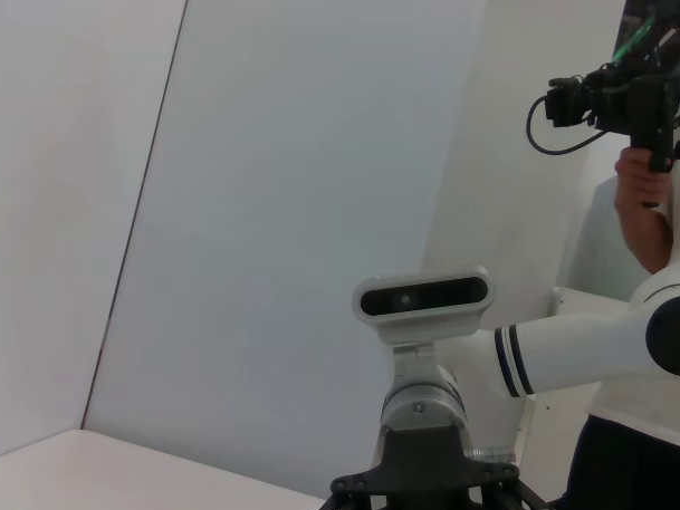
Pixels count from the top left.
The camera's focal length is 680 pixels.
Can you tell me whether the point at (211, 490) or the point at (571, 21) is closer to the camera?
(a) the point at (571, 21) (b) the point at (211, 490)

(b) the point at (211, 490)

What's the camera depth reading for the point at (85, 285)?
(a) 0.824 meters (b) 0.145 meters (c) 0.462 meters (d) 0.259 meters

(a) 0.824 meters

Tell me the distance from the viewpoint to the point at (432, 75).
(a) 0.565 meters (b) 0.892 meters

(b) 0.892 meters

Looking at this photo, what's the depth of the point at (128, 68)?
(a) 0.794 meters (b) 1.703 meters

(a) 0.794 meters

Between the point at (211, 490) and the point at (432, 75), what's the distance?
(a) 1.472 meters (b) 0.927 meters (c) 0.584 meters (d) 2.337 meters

(c) 0.584 meters

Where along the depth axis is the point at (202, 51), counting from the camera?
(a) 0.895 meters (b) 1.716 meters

(a) 0.895 meters

